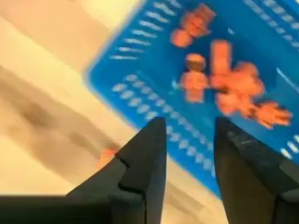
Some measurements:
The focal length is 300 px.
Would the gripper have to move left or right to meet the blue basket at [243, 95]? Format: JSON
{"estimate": "right"}
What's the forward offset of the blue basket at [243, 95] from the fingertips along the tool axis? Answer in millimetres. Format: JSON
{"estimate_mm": 102}
